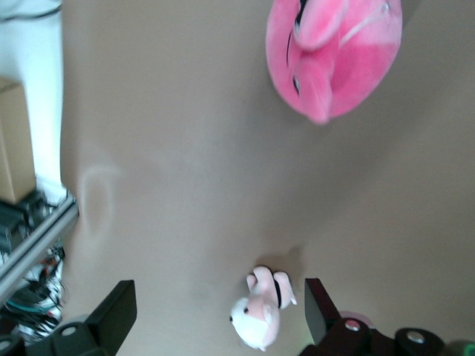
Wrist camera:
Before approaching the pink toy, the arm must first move eleven centimetres right and seventeen centimetres up.
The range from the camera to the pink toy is twenty-eight centimetres.
